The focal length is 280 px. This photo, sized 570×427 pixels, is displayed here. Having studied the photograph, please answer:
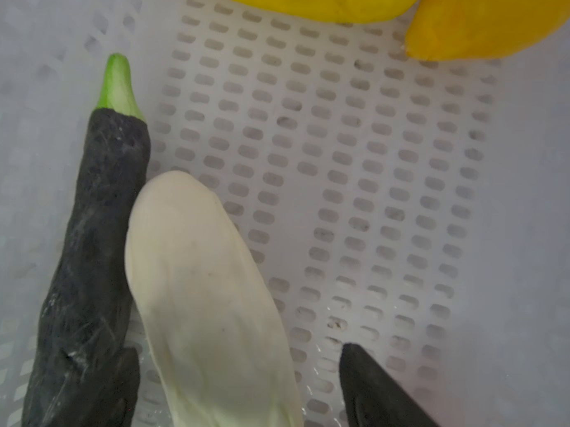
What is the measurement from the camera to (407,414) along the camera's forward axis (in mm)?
72

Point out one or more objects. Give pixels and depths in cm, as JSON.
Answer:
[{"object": "white vegetable", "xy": [209, 296], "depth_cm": 9.5}, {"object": "eggplant", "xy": [97, 237], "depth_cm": 10.4}]

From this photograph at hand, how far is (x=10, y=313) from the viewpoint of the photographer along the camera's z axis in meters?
0.101

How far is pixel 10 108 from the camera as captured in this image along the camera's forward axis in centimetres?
8.1

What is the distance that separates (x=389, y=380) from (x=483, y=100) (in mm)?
146

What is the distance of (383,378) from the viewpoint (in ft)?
0.271

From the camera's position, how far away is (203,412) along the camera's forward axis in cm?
9.5

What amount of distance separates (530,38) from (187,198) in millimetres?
150

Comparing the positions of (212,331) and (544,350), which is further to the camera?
(544,350)

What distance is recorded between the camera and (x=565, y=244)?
136 mm

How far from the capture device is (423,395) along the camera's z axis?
0.152 m

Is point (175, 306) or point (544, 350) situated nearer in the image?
point (175, 306)

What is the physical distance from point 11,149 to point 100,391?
0.086 m

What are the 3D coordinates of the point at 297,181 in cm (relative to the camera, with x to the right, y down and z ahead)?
(0.5, -1.6, 14.7)

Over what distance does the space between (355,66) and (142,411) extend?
0.199 m

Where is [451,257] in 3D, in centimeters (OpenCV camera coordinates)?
(8.1, 2.0, 15.8)

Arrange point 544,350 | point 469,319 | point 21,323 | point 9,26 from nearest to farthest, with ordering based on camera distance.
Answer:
point 9,26, point 21,323, point 544,350, point 469,319

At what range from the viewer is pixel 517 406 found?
0.138m
